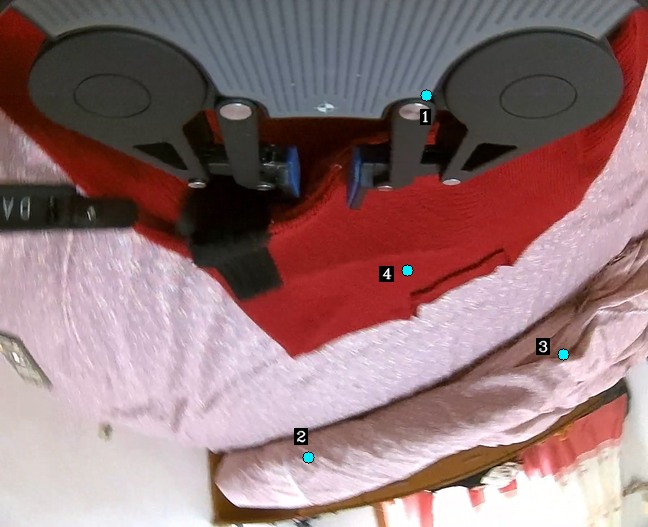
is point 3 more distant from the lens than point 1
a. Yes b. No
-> a.
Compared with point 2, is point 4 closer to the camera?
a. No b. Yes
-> b.
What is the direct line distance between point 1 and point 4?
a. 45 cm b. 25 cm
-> b.
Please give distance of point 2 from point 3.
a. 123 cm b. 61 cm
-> b.
